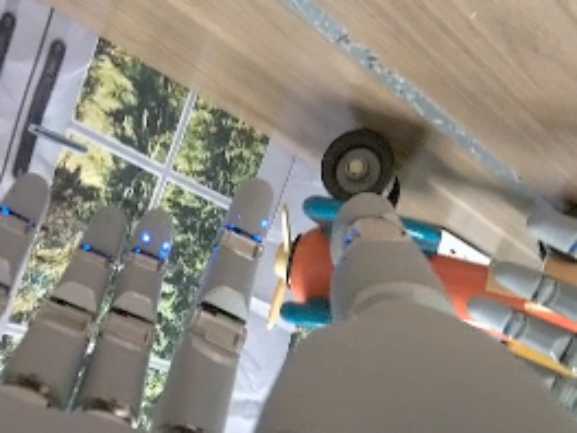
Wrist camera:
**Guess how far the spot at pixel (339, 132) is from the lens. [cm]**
It's about 48.6 cm away.

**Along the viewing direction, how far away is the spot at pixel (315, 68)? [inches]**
Approximately 14.2 in.

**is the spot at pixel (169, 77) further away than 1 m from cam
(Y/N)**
N

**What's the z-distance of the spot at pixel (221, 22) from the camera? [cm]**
Roughly 34.0 cm.

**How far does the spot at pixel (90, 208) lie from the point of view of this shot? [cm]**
Maybe 47.4 cm.

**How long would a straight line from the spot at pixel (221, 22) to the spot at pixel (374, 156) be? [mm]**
It comes to 170 mm.

